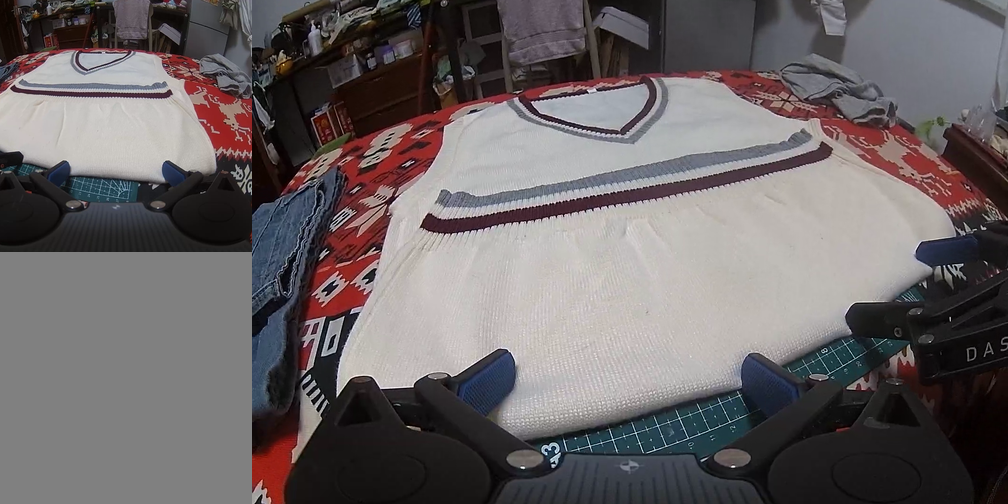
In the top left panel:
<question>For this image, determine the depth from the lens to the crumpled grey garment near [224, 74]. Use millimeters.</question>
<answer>about 327 millimeters</answer>
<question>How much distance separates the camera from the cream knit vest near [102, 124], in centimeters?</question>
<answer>about 20 centimeters</answer>
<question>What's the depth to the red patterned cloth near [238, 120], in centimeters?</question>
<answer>about 23 centimeters</answer>
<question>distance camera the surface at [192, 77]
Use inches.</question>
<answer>about 13 inches</answer>
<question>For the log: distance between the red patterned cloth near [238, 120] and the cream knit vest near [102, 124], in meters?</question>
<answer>about 0.27 meters</answer>
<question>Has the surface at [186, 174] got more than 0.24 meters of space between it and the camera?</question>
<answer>no</answer>
